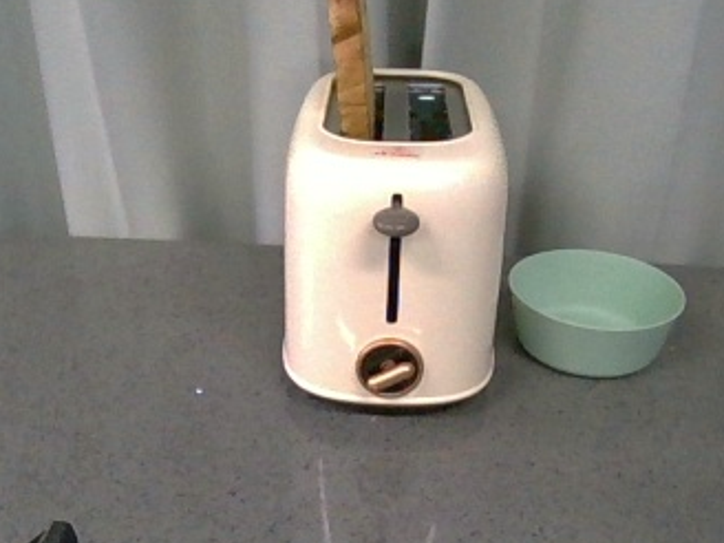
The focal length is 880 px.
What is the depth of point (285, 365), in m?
0.57
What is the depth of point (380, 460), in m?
0.51
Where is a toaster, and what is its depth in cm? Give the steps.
Location: (396, 217)
Edges: (285, 237), (501, 240)
Span in pixels = √((501 - 285)² + (240 - 237)²) = 216 px
Physical span ≈ 12.3 cm
Distance = focal length × physical span / span in pixels = 880 × 12.3 / 216 = 50.1 cm
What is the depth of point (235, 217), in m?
0.79
